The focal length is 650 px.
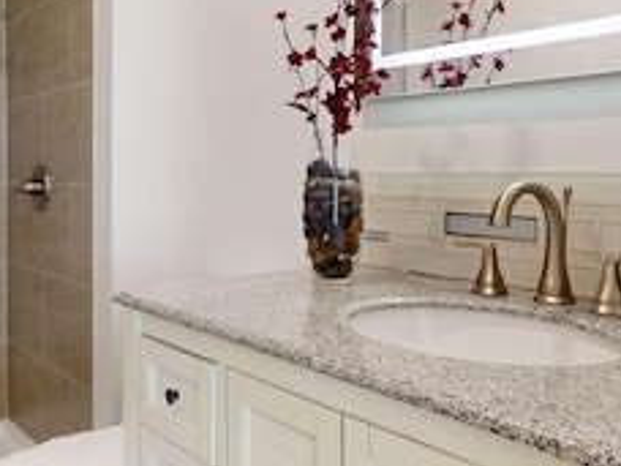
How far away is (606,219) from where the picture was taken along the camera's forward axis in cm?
103

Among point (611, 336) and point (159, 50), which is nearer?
point (611, 336)

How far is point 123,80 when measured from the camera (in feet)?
6.20

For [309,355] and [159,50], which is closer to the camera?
[309,355]

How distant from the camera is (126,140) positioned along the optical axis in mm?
1908

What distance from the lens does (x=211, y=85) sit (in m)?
1.79

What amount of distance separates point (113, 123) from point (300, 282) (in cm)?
94

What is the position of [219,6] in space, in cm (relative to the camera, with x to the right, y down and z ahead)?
(-26, -64, 175)

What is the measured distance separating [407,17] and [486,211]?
1.47 ft

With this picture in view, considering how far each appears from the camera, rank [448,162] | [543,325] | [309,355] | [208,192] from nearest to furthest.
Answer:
1. [309,355]
2. [543,325]
3. [448,162]
4. [208,192]

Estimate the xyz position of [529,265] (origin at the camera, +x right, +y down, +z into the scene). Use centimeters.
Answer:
(38, 5, 114)

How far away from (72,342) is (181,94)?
92 centimetres

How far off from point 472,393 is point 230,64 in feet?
4.30

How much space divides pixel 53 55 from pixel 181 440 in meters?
1.69

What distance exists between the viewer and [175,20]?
1.91 meters

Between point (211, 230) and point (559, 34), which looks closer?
point (559, 34)

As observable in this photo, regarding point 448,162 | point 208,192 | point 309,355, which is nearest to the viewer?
point 309,355

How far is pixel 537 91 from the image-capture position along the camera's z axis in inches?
44.2

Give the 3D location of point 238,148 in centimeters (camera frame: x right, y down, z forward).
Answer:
(-20, -23, 172)

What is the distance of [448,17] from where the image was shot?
4.11 ft

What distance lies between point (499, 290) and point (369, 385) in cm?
49

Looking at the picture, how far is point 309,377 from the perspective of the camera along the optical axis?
79 centimetres

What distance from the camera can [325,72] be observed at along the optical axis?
4.71 feet
